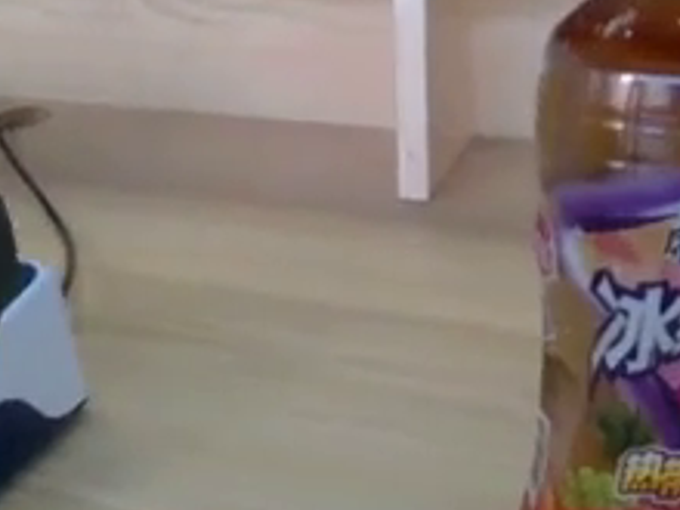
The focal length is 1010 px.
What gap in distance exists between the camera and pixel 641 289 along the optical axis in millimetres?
230

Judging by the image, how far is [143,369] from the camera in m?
0.45

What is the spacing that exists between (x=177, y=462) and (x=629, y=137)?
0.24 m

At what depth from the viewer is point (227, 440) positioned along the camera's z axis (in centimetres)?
40.6

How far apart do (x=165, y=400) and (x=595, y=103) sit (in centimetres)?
26.2

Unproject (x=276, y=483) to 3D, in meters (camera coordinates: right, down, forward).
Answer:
(-0.024, 0.086, 0.381)

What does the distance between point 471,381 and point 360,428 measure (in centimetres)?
5.5

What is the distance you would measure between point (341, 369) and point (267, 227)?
0.15m

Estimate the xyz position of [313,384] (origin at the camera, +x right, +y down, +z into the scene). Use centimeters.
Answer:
(-1.1, 5.6, 43.5)

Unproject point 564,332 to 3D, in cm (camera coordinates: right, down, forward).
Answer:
(5.6, 2.0, 25.6)

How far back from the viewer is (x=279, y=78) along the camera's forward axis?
70.8 centimetres

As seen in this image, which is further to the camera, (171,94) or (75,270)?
(171,94)

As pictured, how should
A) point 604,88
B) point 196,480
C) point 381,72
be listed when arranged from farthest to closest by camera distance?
1. point 381,72
2. point 196,480
3. point 604,88

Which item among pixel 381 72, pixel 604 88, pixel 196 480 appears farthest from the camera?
pixel 381 72

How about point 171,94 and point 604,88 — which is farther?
point 171,94

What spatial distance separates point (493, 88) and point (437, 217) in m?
0.12

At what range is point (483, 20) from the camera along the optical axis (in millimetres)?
611

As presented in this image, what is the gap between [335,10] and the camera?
66.4cm

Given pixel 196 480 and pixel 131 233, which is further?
pixel 131 233

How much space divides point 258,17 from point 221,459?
0.38 meters

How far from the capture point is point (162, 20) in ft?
2.37

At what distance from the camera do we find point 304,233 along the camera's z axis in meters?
0.56

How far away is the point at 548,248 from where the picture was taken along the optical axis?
0.25m
